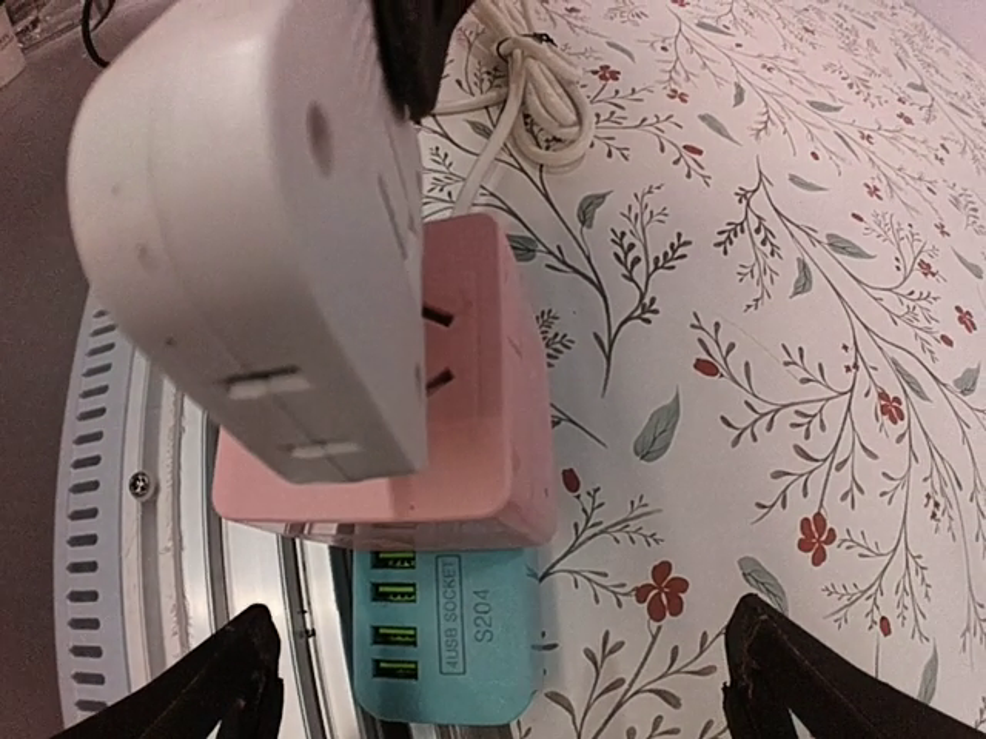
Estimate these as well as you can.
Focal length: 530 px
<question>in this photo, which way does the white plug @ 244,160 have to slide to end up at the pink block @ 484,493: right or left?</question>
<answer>right</answer>
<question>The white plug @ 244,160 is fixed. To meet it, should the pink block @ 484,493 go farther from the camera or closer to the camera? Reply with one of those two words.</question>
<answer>closer</answer>
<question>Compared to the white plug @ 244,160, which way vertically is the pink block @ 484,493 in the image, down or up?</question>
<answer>down</answer>
